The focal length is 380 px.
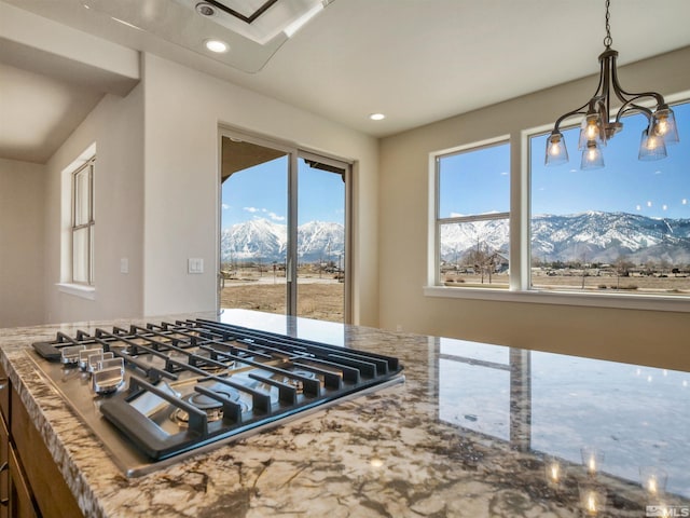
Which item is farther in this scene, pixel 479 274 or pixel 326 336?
pixel 479 274

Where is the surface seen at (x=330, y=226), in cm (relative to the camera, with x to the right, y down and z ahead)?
(-16, -35, 411)

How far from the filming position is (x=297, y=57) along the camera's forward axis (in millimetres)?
2713

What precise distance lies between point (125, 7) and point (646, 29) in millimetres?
2885

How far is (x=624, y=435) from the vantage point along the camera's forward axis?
0.53 m

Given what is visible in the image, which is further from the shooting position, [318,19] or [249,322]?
[318,19]

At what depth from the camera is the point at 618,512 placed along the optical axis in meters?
0.36

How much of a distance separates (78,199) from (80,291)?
4.70 ft

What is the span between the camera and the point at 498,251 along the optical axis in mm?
3602

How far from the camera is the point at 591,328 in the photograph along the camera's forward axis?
2932mm

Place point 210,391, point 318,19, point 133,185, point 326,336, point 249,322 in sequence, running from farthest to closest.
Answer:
point 133,185, point 318,19, point 249,322, point 326,336, point 210,391

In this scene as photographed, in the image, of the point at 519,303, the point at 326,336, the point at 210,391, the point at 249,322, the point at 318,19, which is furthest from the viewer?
the point at 519,303

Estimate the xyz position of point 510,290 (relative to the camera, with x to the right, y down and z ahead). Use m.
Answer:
(1.45, 0.28, 3.37)

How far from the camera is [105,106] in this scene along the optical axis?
10.6ft

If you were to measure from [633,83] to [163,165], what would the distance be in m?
3.42

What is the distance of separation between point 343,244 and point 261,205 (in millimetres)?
1129

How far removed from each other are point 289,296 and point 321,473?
10.7ft

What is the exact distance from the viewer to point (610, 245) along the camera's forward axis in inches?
118

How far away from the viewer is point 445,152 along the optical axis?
395 cm

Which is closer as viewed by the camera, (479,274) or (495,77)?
(495,77)

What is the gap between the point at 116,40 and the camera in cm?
246

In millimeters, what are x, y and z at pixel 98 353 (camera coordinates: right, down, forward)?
(-528, 202, 821)

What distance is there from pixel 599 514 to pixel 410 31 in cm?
263
